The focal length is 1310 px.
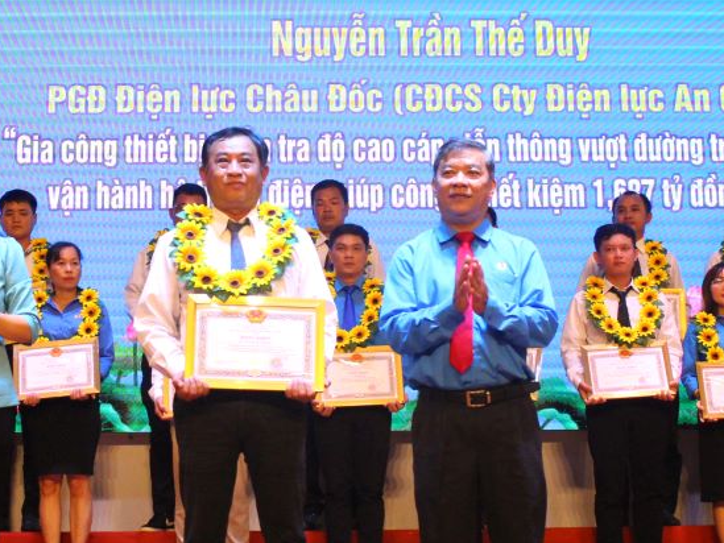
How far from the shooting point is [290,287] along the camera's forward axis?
3.77 metres

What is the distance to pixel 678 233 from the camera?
22.3 feet

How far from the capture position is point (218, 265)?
3746 mm

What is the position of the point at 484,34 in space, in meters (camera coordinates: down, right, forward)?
(-1.25, 0.64, 6.95)

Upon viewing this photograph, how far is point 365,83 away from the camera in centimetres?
687

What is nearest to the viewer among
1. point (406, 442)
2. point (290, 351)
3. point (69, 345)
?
point (290, 351)

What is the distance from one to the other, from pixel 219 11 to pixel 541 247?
2.09 meters

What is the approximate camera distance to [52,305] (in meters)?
5.95

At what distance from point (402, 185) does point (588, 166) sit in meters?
0.96

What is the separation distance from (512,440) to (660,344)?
7.30 feet

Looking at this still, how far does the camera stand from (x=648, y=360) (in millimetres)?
5704

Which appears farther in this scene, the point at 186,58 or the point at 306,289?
the point at 186,58

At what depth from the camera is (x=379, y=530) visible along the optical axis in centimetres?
561

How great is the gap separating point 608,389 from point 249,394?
2.50 metres

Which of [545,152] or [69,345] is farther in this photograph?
[545,152]

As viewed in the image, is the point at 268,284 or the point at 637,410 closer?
the point at 268,284

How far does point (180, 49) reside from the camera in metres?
6.86

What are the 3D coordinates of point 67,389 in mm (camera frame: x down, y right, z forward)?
(508, -1266, 5600)

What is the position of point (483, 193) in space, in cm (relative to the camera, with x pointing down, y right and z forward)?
(-23, 35, 379)

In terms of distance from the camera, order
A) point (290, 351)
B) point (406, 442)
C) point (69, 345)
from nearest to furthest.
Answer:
point (290, 351), point (69, 345), point (406, 442)

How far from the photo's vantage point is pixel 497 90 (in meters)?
6.91

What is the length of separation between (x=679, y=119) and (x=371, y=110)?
1.60m

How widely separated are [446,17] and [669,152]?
4.44 feet
